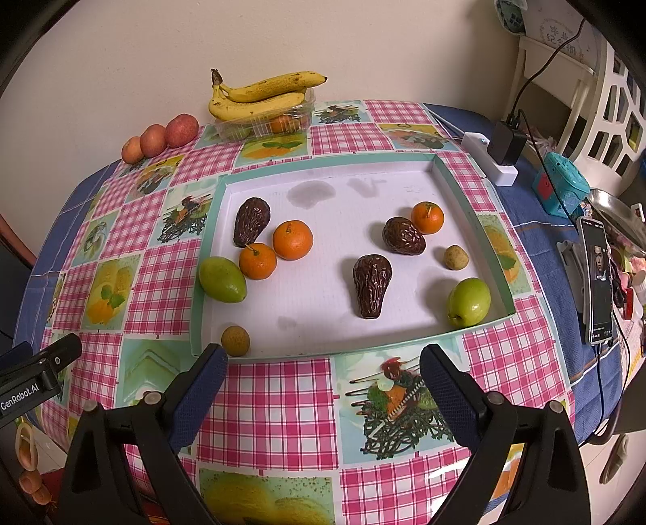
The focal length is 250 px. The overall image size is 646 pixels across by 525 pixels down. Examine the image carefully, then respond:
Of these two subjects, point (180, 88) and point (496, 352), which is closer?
point (496, 352)

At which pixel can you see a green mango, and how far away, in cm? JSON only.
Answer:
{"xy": [222, 279], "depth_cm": 20.6}

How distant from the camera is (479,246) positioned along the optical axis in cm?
22.4

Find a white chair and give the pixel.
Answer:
[597,89]

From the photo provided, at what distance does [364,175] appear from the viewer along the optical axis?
0.301 m

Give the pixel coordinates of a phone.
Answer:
(597, 278)

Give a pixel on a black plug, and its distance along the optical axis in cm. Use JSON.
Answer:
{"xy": [498, 155], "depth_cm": 27.0}

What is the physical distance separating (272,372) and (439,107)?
0.621m

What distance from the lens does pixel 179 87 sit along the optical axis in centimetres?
37.1

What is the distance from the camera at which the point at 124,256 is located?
281mm

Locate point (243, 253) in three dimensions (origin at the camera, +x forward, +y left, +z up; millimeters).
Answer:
(223, 73, 22)

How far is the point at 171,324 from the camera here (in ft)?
0.741

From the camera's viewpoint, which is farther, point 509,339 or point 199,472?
point 509,339

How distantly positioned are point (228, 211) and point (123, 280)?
18.0cm

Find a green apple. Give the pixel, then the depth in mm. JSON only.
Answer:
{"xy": [469, 302], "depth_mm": 175}

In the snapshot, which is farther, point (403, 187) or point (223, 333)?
point (403, 187)

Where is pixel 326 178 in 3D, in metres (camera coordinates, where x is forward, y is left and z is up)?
(0.303, -0.006, 0.128)

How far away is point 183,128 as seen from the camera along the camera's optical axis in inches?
15.29

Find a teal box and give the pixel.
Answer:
(558, 186)

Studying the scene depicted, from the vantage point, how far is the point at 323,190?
0.958ft

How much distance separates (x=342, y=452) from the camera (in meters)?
0.156

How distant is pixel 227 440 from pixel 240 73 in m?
0.618

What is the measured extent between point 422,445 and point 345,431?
0.065 m
